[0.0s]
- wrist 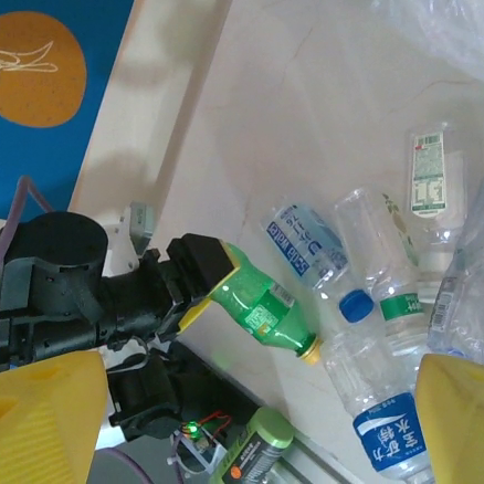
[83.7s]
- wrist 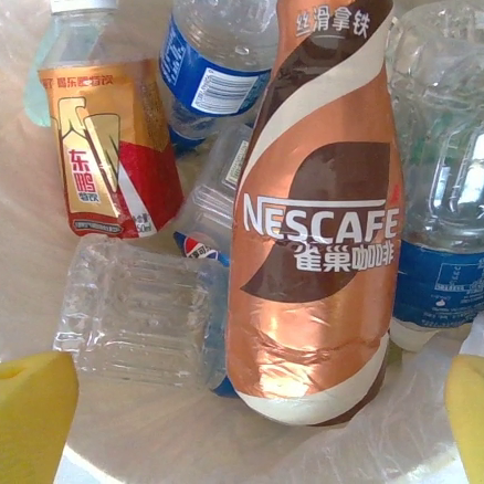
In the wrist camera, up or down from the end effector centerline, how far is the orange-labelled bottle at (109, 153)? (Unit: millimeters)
Up by 5 millimeters.
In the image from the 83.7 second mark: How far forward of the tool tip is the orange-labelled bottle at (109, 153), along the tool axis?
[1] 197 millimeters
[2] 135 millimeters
2
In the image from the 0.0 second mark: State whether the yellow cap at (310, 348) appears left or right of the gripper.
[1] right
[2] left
1
